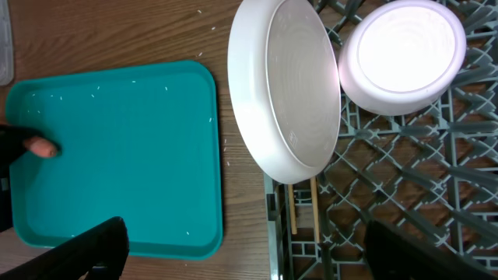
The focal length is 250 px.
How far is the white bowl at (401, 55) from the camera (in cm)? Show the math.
True size ≈ 10.0 cm
Edges: (357, 26), (447, 87)
Size in pixels = √((447 - 357)² + (87 - 26)²) = 109 px
Depth = focal length × true size / size in pixels = 250 × 10.0 / 109 = 22.9 cm
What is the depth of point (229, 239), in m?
0.385
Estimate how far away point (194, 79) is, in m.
0.389
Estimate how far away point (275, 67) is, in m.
0.186
